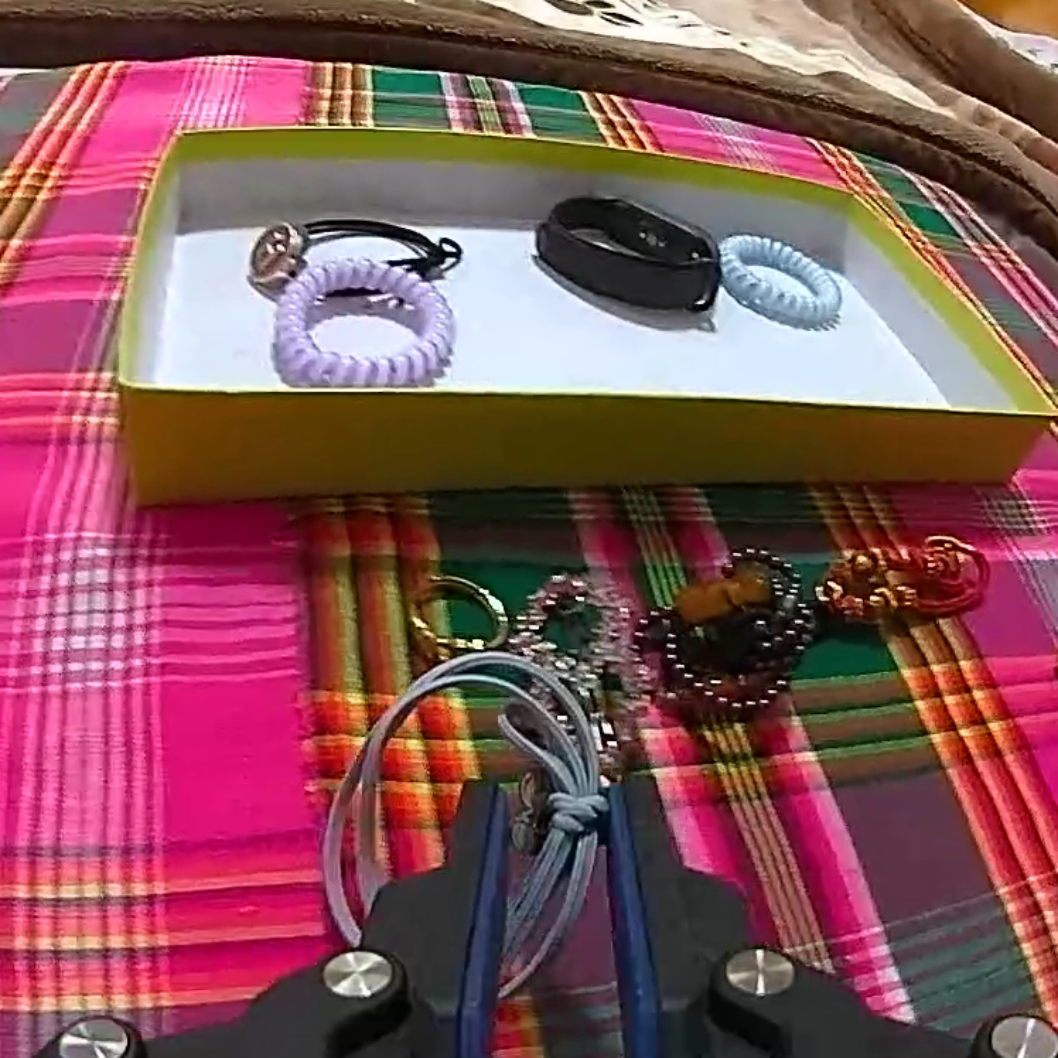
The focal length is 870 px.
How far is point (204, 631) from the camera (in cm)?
17.0
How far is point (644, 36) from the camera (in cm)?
79.9
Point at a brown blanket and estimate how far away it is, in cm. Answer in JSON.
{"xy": [805, 24], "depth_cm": 110.8}
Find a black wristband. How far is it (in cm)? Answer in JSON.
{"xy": [569, 242], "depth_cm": 27.6}
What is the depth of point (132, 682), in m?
0.16
